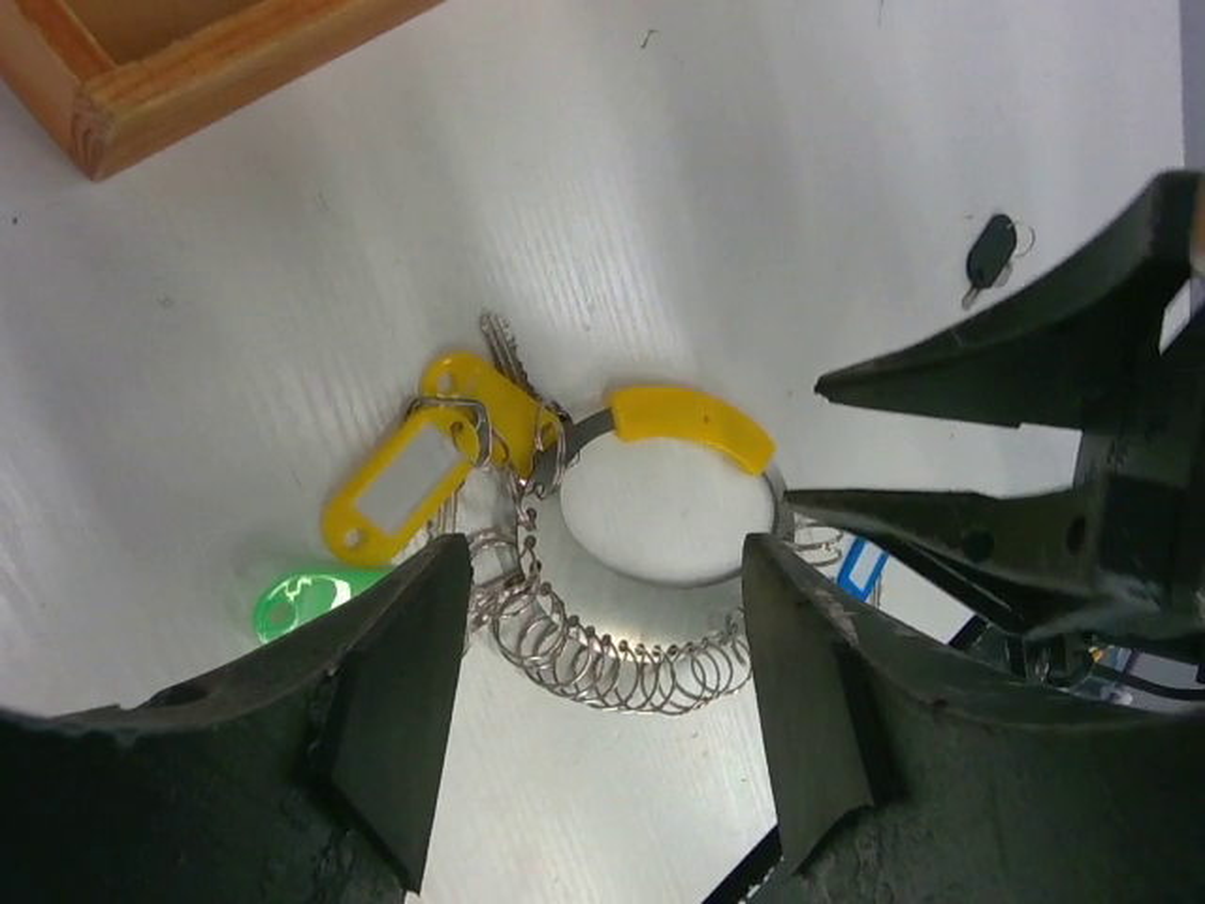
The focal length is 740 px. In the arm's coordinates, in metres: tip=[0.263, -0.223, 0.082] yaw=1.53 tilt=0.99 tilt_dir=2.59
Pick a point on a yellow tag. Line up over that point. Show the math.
Yellow tag: at (417, 469)
Going straight down, the gripper lands at: (452, 507)
Gap right in the image ≈ -0.010 m
Gap up in the image ≈ 0.012 m
Image right, in the arm's axes = (cos(yaw), sin(yaw)) = (cos(1.53), sin(1.53)) = (0.041, 0.999)
Image up, in the arm's axes = (-sin(yaw), cos(yaw)) = (-0.999, 0.041)
Move = gap right * image right + gap up * image up = -0.010 * (0.041, 0.999) + 0.012 * (-0.999, 0.041) = (-0.012, -0.009) m
Target = tip + move = (0.263, -0.223) + (-0.012, -0.009) = (0.251, -0.232) m
Distance to move = sqrt((-0.012)^2 + (-0.009)^2) = 0.015 m
Lined up before moving (within 0.02 m)? 0.015 < 0.02, so yes
